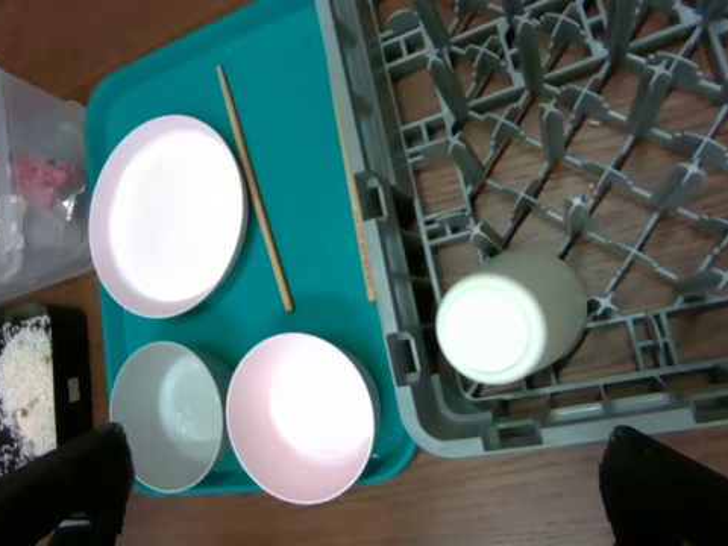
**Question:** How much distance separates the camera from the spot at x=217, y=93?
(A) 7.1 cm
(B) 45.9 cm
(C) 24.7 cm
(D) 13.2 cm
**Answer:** B

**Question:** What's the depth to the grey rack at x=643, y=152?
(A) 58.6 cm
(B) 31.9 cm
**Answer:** B

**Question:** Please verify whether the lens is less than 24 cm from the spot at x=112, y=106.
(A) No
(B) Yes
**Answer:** A

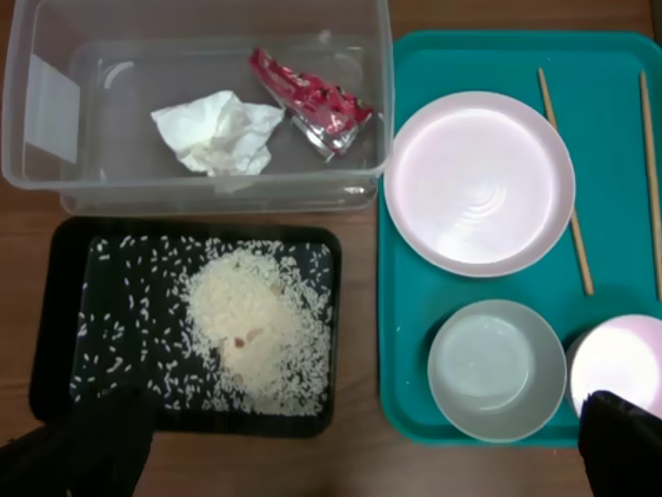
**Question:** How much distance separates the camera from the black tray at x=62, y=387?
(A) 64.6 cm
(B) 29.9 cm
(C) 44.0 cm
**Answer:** C

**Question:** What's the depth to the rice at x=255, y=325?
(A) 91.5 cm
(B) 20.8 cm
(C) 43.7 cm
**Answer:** C

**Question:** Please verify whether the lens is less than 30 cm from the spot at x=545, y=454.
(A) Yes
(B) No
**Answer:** B

